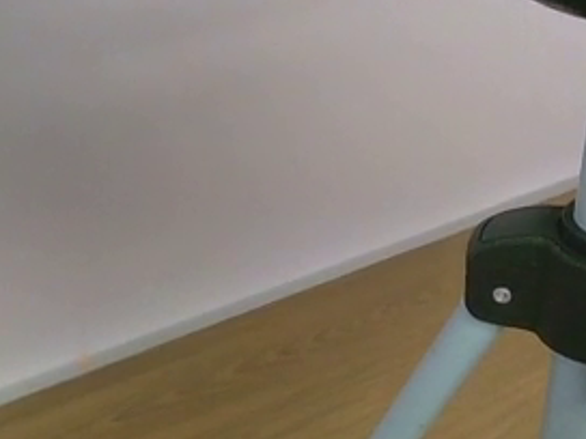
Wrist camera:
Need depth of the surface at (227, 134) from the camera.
63.7 cm.
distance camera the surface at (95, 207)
60.7 cm.
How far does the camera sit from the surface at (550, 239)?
19.2 cm.
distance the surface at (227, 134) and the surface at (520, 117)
30.5 cm.
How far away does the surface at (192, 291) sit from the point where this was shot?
68.2 cm.
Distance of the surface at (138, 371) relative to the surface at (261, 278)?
14.3 cm.
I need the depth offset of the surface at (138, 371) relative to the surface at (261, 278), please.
-9.8 cm.
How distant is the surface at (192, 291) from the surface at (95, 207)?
11.6 cm.
